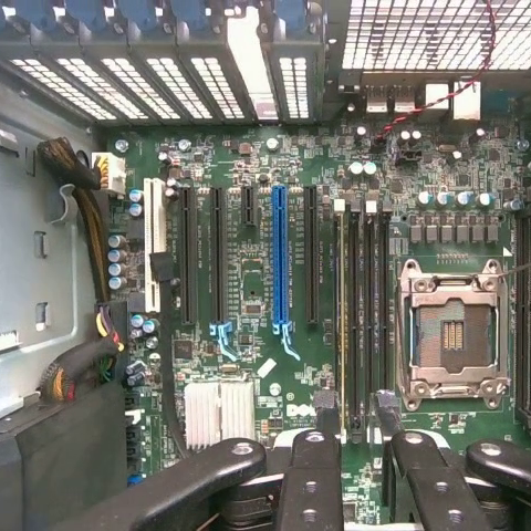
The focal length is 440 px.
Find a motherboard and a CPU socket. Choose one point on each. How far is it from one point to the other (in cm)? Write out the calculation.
Motherboard: pixel (284, 257), depth ≈ 28.8 cm
CPU socket: pixel (453, 315), depth ≈ 29.6 cm
Gap in the image plane ≈ 12.0 cm
Depth gap = 29.6 - 28.8 = 0.8 cm
Total distance = sqrt(gap in the image plane^2 + depth gap^2) = sqrt(12.0^2 + 0.8^2) = 12.0 cm
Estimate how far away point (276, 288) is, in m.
0.29
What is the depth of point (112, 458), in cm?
25.2
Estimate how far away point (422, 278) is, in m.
0.29
